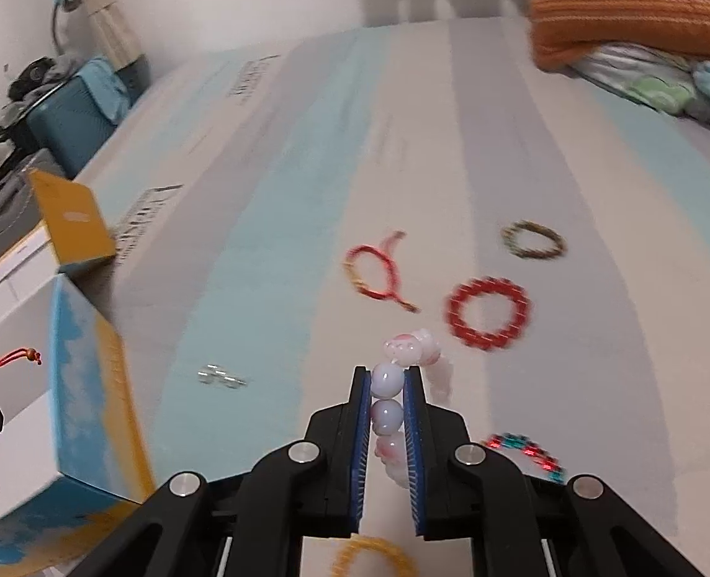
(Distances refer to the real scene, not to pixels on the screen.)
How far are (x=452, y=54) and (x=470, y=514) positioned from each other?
92.2cm

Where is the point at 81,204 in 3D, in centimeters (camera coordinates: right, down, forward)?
(-38.7, -11.5, 42.8)

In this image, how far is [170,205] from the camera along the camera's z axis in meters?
0.576

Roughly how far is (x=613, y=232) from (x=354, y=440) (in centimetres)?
39.8

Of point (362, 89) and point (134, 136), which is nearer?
point (362, 89)

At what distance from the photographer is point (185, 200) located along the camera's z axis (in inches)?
22.52

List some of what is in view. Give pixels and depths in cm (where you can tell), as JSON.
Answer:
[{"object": "red bead bracelet", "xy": [488, 312]}, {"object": "multicolour bead bracelet", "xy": [532, 451]}, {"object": "olive bead bracelet", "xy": [535, 240]}, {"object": "red-and-gold cord bracelet", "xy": [373, 268]}, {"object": "box", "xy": [89, 414], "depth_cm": 24.9}, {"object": "striped bedsheet", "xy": [318, 161], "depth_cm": 55.2}]

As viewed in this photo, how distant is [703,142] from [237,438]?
828 mm

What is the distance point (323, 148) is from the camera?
577 millimetres

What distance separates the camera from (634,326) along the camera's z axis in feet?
0.899

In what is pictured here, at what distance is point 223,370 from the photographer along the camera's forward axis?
0.338 meters

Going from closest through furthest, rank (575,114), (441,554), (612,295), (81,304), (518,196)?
(441,554), (612,295), (81,304), (518,196), (575,114)

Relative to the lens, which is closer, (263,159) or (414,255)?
(414,255)

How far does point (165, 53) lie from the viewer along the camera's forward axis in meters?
1.060

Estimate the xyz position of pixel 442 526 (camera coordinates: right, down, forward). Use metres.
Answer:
(0.015, 0.044, 0.059)

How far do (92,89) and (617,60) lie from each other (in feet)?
4.669

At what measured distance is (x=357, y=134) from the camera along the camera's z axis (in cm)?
58.6

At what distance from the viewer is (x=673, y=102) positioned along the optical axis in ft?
1.601
